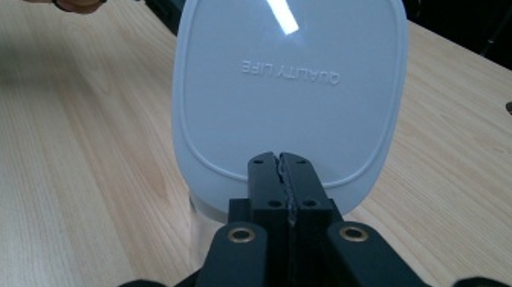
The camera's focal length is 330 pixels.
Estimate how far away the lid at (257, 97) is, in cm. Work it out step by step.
Real size ≈ 8.6 cm
Edges: (173, 97), (401, 97)
Size in the image = 401 - 173 = 228 px
Depth = focal length · real size / size in the image = 330 · 8.6 / 228 = 12.4 cm
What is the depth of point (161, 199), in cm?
24.3
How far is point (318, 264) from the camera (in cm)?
7.8
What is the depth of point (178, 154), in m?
0.13
